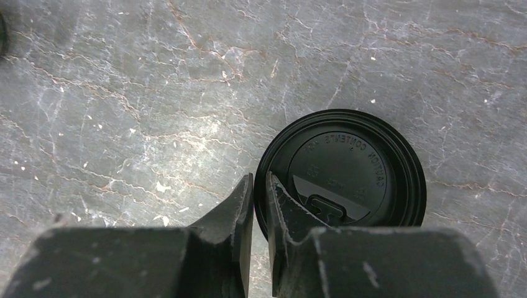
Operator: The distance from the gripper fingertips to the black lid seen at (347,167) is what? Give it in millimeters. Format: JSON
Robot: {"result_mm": 50}
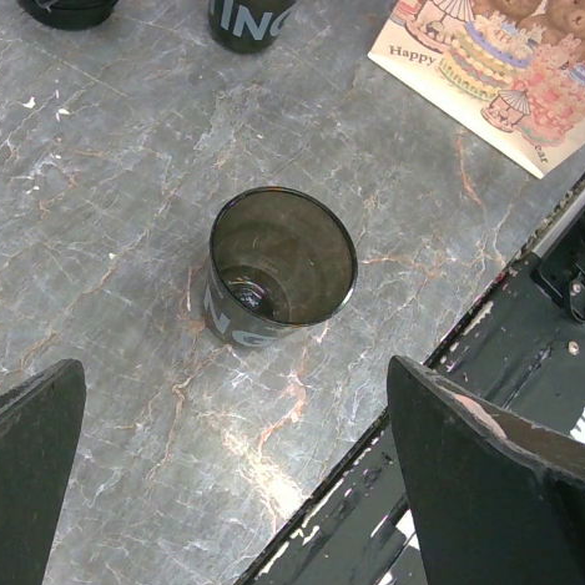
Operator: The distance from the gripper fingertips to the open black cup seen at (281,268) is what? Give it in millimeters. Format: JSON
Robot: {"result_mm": 242}
